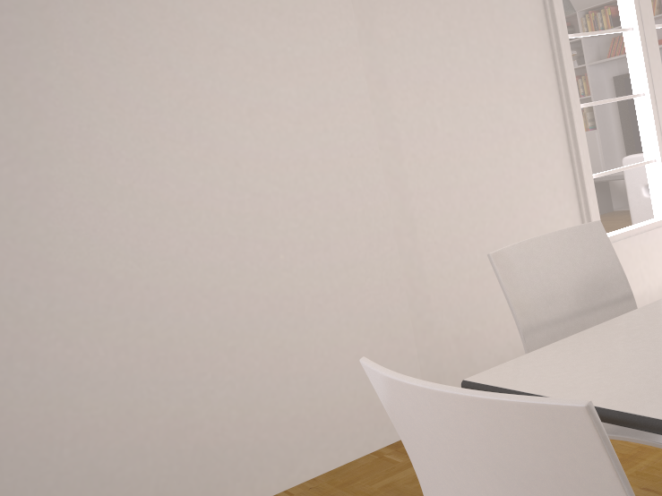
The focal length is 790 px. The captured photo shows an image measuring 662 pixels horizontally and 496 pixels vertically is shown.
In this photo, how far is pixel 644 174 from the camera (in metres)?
4.83

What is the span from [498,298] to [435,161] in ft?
2.60

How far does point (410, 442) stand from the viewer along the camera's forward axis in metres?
1.34

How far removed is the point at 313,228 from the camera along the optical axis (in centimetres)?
331

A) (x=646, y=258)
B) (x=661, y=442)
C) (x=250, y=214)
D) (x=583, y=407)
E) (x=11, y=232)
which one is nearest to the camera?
(x=583, y=407)

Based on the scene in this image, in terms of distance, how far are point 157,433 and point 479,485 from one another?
6.51 feet

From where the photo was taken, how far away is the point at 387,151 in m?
3.75

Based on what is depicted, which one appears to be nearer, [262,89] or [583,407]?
[583,407]

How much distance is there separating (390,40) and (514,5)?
0.88 m

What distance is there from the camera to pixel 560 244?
2.38 m

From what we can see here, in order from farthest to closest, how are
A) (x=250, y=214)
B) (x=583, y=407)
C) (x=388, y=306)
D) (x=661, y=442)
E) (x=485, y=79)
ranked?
(x=485, y=79) → (x=388, y=306) → (x=250, y=214) → (x=661, y=442) → (x=583, y=407)

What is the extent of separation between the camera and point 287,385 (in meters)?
3.24

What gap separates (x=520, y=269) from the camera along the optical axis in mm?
2263

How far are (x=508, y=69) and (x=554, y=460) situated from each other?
11.3 ft

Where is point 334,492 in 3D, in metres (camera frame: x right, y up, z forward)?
(0.01, -0.94, 3.13)

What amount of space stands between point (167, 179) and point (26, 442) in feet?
3.40

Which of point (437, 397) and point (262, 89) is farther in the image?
point (262, 89)

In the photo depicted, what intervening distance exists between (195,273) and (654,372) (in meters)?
1.84

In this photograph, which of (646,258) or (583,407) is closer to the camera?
(583,407)

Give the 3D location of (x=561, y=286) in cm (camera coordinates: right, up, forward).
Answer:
(67, -11, 232)

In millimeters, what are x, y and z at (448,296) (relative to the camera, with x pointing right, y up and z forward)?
(576, -238, 3933)

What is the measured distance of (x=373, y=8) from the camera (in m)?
3.71

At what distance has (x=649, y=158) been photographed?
4859mm
